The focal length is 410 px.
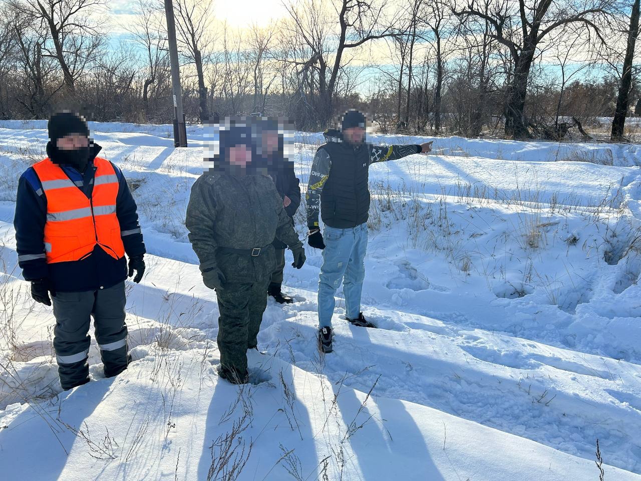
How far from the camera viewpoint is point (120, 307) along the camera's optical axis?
288 centimetres

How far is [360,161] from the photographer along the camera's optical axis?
3.56 metres

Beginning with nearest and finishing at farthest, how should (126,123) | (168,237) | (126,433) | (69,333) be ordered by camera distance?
1. (126,433)
2. (69,333)
3. (168,237)
4. (126,123)

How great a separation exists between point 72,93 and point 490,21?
874 inches

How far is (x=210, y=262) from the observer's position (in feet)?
8.39

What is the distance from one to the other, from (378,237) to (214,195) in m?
3.85

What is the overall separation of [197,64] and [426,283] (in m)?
24.3

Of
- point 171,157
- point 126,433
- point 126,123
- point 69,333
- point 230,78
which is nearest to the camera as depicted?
point 126,433

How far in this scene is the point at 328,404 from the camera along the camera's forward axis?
270cm

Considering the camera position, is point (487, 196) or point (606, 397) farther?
point (487, 196)

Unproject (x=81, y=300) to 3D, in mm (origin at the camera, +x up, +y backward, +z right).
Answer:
(-392, -2666, -1561)

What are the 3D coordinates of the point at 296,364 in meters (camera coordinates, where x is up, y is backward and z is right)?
(-1.02, -3.37, -0.20)

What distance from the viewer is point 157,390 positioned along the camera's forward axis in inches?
104

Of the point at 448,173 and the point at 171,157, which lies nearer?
the point at 448,173

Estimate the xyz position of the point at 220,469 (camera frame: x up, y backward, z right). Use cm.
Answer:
(-109, -195, -48)

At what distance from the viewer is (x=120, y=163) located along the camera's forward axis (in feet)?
33.3

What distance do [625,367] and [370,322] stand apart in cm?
211

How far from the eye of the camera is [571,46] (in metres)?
14.9

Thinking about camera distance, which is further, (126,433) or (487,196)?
(487,196)

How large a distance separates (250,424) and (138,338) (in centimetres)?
172

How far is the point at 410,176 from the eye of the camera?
8.19 m

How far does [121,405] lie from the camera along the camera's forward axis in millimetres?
2457

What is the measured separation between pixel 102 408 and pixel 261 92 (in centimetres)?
3264
